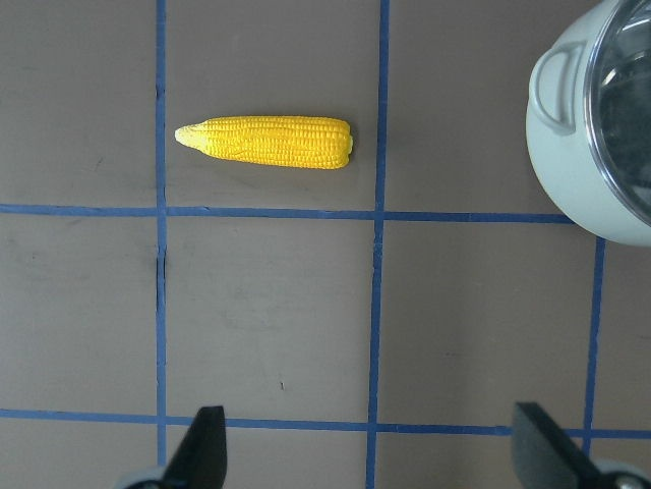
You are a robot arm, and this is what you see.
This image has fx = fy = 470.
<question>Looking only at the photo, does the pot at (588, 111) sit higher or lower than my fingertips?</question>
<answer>Higher</answer>
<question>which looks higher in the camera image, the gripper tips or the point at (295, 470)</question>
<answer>The gripper tips</answer>
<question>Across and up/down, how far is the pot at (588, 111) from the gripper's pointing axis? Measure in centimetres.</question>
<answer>19.2 cm to the right / 14.0 cm up</answer>
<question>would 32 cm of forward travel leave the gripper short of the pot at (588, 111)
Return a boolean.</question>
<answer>False</answer>
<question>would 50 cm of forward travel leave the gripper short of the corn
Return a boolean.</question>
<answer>False</answer>
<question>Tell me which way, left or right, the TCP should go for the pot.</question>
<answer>Right</answer>
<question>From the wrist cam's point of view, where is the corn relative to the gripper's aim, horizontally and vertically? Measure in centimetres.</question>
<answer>4.3 cm to the left / 12.7 cm up</answer>
